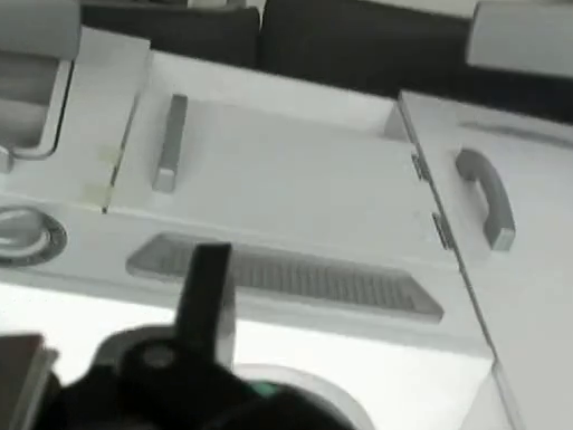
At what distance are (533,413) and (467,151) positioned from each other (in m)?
0.289

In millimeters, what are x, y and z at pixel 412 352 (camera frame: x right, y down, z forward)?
(73, 79, 475)

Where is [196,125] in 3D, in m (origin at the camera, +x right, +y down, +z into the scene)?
(-0.072, -0.072, 0.655)

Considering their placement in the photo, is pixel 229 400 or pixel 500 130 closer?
pixel 229 400

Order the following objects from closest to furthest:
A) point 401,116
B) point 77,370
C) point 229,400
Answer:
point 229,400, point 77,370, point 401,116

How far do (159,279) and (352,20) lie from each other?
417mm

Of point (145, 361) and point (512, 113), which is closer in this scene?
point (145, 361)

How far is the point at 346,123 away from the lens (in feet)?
2.466

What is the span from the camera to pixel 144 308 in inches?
17.76

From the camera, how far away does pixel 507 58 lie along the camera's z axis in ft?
2.038

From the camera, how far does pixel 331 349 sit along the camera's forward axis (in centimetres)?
47.0

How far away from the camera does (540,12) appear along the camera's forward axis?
23.76 inches

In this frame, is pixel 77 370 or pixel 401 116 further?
pixel 401 116

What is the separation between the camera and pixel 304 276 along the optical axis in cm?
51.0

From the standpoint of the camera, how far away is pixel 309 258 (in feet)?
1.736

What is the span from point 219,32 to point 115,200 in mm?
336

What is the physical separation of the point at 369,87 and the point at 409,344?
0.395m

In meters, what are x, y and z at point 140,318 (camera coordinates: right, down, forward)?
(-0.080, 0.057, 0.454)

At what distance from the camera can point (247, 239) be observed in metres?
0.531

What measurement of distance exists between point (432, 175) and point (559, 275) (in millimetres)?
134

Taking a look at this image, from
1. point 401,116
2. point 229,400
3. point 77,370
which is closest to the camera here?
point 229,400

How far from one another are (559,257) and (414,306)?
0.155 meters

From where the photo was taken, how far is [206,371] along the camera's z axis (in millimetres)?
111
